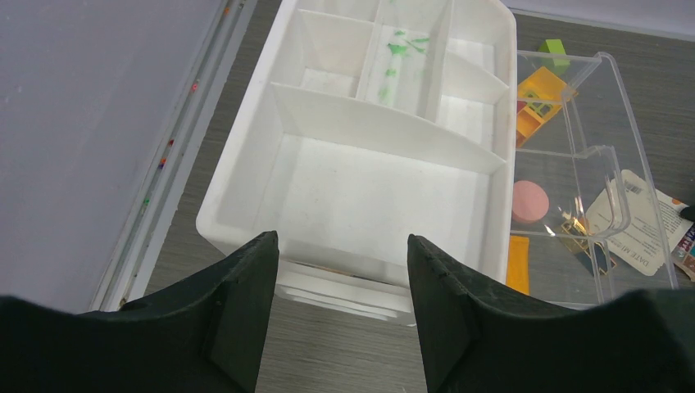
Operator: The white organiser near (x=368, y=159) sideways from the fingers: how far?
Robot: 1.7 centimetres to the right
Operator: How far in front of the end effector tip, along its axis, is the white organiser?
Robot: 10.0 centimetres
